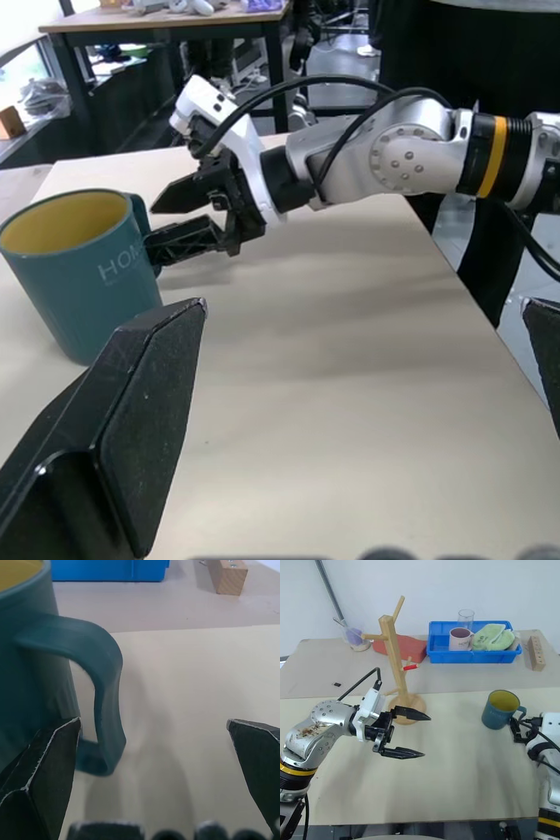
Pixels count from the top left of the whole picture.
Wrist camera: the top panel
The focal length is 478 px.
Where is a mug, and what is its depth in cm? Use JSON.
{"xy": [75, 271], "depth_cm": 26.8}
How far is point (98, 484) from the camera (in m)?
0.06
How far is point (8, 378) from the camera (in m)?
0.31
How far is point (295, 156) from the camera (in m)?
0.34
